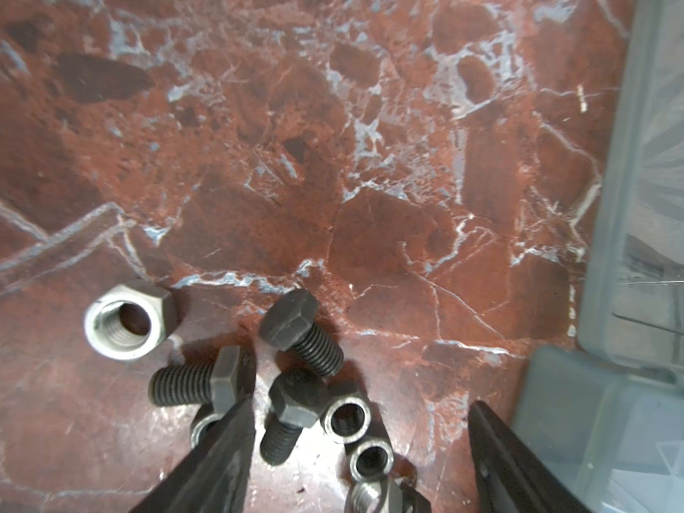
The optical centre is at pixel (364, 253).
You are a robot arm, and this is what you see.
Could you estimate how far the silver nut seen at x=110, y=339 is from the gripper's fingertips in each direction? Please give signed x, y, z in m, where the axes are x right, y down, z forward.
(-0.088, -0.023, 0.007)

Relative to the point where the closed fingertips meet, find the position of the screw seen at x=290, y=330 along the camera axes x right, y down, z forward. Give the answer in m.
(-0.025, -0.026, 0.007)

